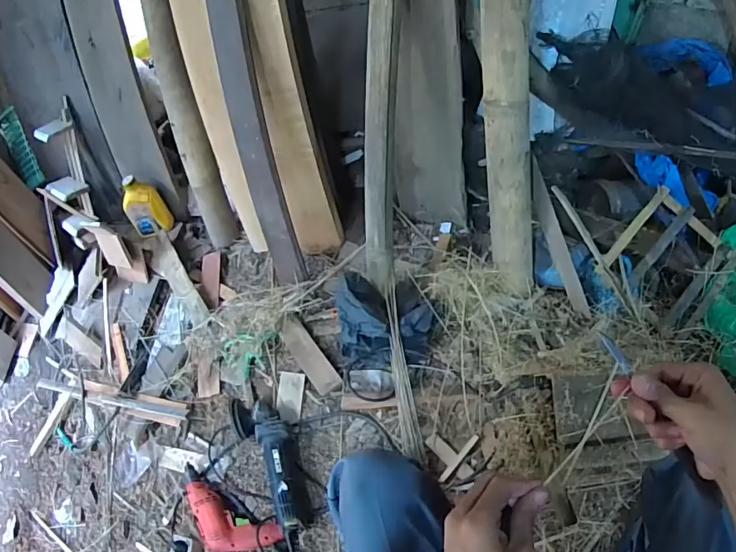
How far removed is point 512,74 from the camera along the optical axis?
793 mm

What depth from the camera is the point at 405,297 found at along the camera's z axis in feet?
3.540

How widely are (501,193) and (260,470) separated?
2.387ft

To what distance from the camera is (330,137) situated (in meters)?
1.245

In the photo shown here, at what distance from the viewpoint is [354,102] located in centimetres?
132.9

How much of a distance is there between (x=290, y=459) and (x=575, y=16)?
3.768 feet

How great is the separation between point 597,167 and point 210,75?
1002 mm

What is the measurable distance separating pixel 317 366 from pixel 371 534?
619 millimetres

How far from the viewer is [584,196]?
3.777 ft

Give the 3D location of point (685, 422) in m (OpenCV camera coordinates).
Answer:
(0.224, 0.112, 0.310)

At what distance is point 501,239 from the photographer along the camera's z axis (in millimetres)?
967

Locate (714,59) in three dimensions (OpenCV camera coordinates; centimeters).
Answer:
(92.6, -62.8, 110.0)

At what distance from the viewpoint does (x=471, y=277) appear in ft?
3.301

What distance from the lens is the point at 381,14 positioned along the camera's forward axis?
0.833m

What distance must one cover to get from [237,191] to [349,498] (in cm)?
80.8

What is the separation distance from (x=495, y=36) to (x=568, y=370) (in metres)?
0.557

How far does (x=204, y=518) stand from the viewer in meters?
0.911

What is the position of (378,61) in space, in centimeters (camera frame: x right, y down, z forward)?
(0.1, -38.2, 87.4)
